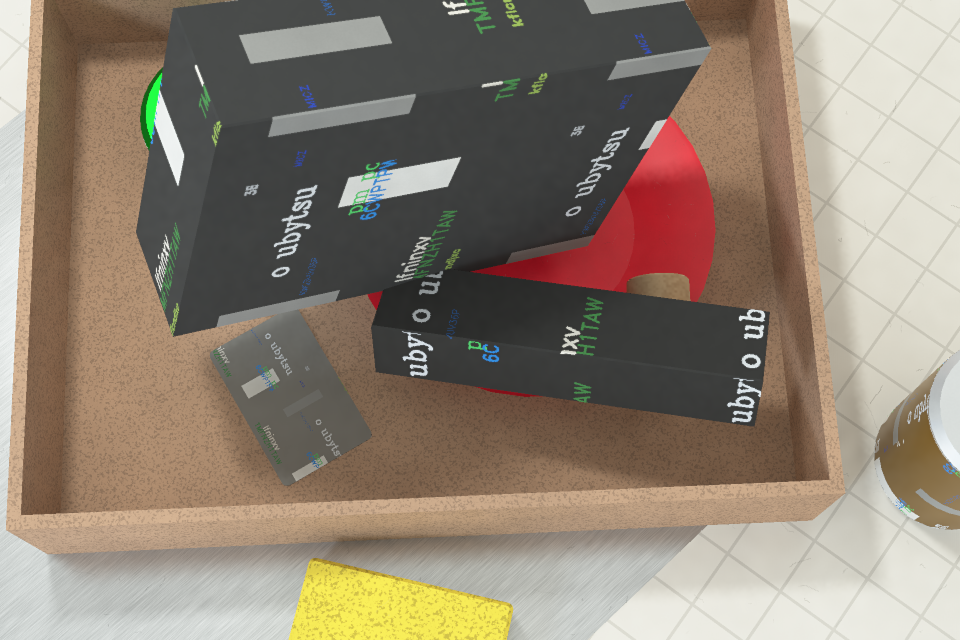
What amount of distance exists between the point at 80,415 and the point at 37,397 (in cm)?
5.3

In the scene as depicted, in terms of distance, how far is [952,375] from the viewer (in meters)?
0.715

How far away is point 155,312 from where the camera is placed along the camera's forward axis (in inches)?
32.83

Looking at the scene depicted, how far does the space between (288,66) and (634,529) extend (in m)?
0.328

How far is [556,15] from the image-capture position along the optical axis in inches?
25.94

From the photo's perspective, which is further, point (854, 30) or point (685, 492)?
point (854, 30)

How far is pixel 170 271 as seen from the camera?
69.5cm

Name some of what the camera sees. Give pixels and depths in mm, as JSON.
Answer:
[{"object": "box", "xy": [575, 344], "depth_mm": 735}]

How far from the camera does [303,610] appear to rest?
30.02 inches

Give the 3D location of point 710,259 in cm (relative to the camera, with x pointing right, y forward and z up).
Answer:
(12.4, 82.7, 3.3)

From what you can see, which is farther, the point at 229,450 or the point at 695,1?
the point at 695,1

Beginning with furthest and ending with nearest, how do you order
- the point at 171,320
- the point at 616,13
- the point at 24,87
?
the point at 24,87, the point at 171,320, the point at 616,13

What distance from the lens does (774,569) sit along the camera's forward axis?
79.7 centimetres

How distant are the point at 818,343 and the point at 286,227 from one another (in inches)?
10.68

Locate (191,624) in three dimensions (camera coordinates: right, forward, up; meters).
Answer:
(-0.148, 0.787, -0.156)

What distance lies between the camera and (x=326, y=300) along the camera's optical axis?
74.7cm

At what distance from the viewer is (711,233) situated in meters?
0.831

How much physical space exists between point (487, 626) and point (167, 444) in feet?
0.646
